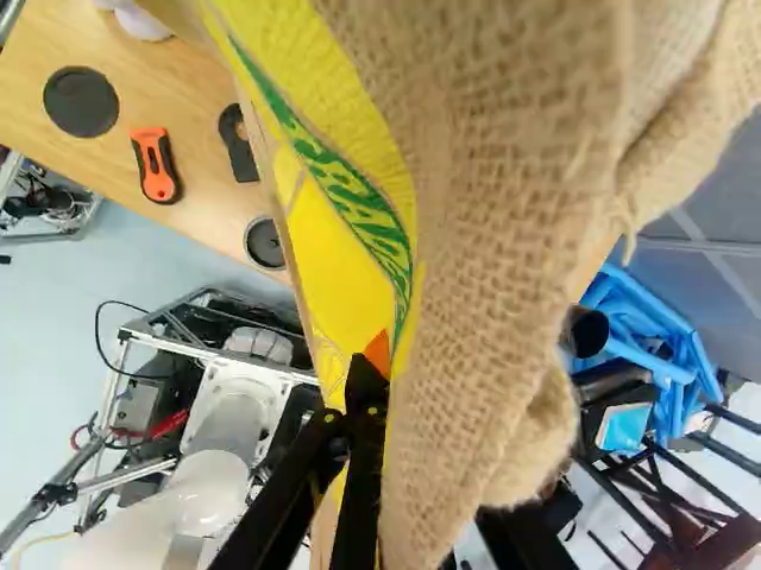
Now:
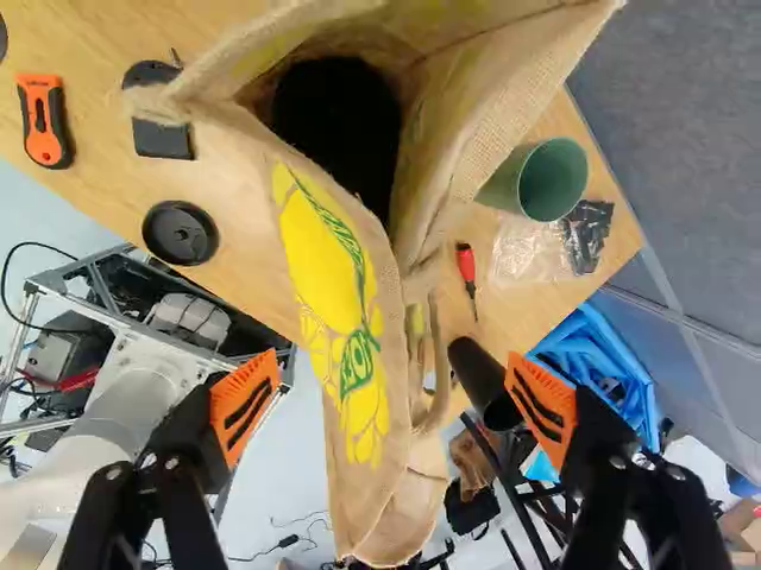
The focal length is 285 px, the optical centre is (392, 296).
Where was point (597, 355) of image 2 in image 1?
[634, 314]
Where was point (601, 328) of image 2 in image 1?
[628, 285]
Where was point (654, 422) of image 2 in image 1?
[709, 371]
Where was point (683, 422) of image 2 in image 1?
[739, 365]
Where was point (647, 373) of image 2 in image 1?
[687, 321]
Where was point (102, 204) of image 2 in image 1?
[208, 229]
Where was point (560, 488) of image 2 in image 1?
[641, 454]
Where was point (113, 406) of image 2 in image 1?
[219, 426]
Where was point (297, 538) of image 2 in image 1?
out of view
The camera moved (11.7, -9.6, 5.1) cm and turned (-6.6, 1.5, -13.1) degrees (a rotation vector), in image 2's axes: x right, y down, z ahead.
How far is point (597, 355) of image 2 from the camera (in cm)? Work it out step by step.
Match in image 1: (634, 314)
Lens distortion: small
With the camera's turn undone = (634, 314) rotated by (6.6, -1.5, 13.1) degrees = (613, 333)
Parallax in y = 333 - 355 = -22 px
Pixels from centre = 333 - 296 = 37 px
Depth = (focal length · move down - pixels from centre · move ahead) / parallax = (285 · (-9.6) - 37 · 5.1) / (-22) = (-2736 - 188.7) / (-22) = -2924.7 / (-22) = 132.9 cm
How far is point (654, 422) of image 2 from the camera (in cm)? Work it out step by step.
Match in image 1: (709, 371)
Lens distortion: too large to triangulate
Depth ≈ 153.5 cm
